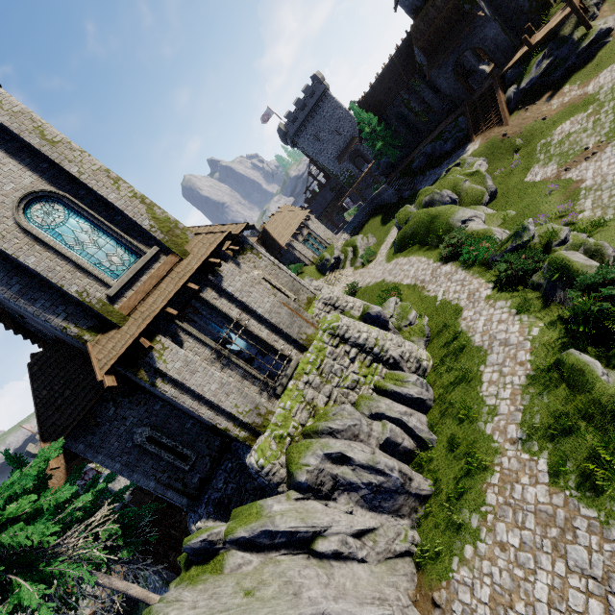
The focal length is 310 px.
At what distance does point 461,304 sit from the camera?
15.2 meters

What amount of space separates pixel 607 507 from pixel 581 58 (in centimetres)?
3264

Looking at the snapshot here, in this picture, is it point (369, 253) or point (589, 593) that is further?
point (369, 253)

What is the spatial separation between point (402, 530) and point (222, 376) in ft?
25.9

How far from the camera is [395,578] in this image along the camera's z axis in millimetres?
9180

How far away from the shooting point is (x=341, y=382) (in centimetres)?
1306

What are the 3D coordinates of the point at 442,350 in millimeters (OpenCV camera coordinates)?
(6253, 1981, 14242)

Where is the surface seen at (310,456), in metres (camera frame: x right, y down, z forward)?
(0.11, 5.00, 10.28)

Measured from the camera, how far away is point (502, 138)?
85.7 ft

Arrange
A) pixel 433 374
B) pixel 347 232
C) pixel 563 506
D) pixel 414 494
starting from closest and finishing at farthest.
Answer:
pixel 563 506 → pixel 414 494 → pixel 433 374 → pixel 347 232

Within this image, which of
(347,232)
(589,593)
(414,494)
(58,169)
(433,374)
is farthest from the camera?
(347,232)

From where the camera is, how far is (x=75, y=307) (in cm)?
1032

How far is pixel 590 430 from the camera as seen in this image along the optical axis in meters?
7.92

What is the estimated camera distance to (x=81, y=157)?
38.5 feet

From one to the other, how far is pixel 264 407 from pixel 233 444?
3489 millimetres

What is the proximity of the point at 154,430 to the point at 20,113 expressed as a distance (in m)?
12.9

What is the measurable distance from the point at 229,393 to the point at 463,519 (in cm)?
840

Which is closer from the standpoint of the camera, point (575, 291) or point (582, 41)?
point (575, 291)

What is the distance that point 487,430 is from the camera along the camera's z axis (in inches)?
400

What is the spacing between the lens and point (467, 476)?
9773mm

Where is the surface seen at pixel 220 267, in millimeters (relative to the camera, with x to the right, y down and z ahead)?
(-3478, -1595, 12297)

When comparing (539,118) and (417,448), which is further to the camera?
(539,118)

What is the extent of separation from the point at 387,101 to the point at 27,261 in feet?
138
